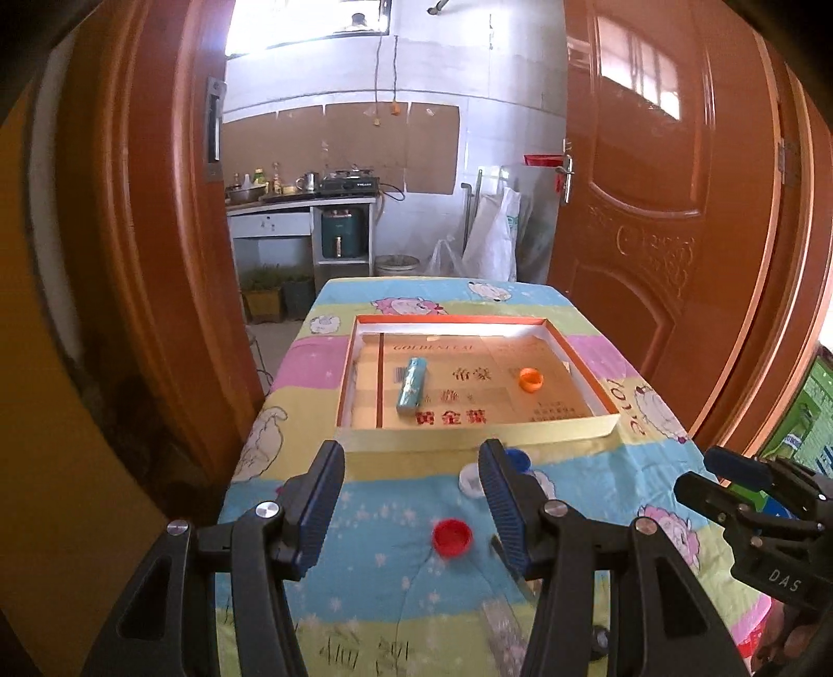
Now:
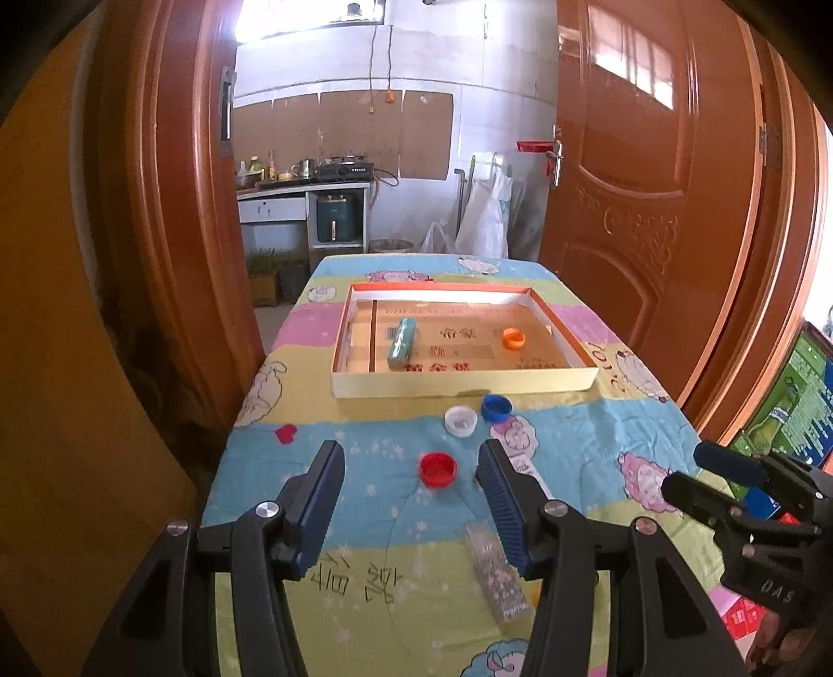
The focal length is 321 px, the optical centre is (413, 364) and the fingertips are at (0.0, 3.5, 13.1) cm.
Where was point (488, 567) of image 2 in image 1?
[503, 644]
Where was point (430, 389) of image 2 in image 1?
[443, 443]
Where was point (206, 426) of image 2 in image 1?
[200, 487]
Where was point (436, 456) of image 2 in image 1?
[450, 523]
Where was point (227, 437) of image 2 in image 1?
[224, 494]
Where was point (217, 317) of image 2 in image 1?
[206, 355]
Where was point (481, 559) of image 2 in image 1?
[496, 635]
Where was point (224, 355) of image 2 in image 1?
[216, 399]
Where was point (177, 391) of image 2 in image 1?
[165, 447]
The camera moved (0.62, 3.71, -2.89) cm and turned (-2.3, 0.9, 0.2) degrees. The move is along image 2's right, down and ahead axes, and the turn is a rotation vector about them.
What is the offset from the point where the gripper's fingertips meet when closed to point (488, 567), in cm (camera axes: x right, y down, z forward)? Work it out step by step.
Match in image 1: (503, 644)
Lens distortion: too large to triangulate
Depth ≈ 17.3 cm
Right of the camera ≈ 4.8 cm
Down from the camera ≈ 13.2 cm
Offset = (right, down, depth) - fingertips = (4.8, 13.2, 17.3) - (0.0, 3.5, 13.1) = (4.8, 9.7, 4.2) cm
Is that point where the fingertips would close? no
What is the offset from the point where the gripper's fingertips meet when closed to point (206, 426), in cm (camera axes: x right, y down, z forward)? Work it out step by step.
Match in image 1: (200, 487)
Lens distortion: too large to triangulate
Depth ≈ 24.4 cm
Right of the camera ≈ -18.9 cm
Down from the camera ≈ 5.7 cm
Offset = (right, down, depth) - fingertips = (-18.9, 5.7, 24.4) - (0.0, 3.5, 13.1) = (-18.9, 2.2, 11.3) cm
Is that point where the fingertips would close? no
